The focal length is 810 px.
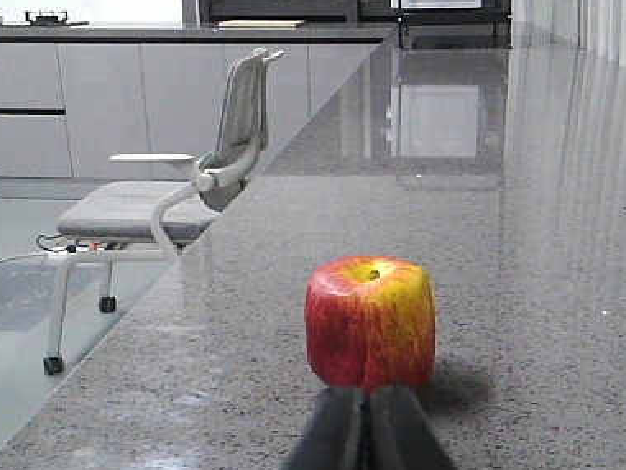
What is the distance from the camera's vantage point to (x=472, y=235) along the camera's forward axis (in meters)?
0.663

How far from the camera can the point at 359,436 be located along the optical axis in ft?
0.338

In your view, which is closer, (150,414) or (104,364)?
(150,414)

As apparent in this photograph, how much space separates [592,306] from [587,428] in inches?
6.08

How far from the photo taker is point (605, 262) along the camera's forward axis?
0.589 meters

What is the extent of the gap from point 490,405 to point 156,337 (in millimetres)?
206

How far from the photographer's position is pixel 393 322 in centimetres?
37.8

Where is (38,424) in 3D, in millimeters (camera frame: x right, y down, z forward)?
(-129, 90, 397)

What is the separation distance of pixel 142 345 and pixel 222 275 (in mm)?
125

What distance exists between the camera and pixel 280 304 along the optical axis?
0.533 meters

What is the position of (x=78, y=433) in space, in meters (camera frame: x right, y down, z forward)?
(-0.109, 0.093, 0.389)

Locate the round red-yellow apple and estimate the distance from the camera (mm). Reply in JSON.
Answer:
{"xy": [370, 322], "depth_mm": 378}

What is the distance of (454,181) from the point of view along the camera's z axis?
85.7 cm

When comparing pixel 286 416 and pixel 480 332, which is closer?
pixel 286 416

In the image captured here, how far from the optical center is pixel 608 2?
2.164 m

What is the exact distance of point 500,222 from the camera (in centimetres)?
69.6

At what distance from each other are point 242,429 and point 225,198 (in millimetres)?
1941

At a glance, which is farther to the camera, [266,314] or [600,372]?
[266,314]
